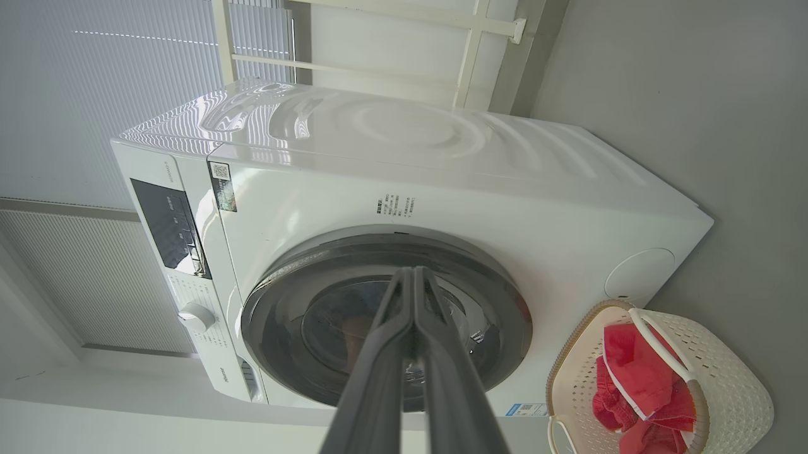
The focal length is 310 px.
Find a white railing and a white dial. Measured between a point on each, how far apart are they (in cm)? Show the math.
White railing: at (472, 21), depth ≈ 104.1 cm
White dial: at (194, 316), depth ≈ 51.9 cm
Difference across the image ≈ 108.5 cm
Depth difference = 104.1 - 51.9 = 52.2 cm
Straight-line distance = √(difference across the image² + depth difference²) = √(108.5² + 52.2²) = 120.4 cm
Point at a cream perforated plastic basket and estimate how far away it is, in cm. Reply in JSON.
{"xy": [730, 396], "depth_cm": 31.2}
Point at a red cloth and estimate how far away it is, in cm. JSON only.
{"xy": [615, 415], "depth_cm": 47.6}
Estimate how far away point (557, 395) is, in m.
0.579
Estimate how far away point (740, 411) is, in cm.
30.4
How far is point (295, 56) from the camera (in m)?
1.154
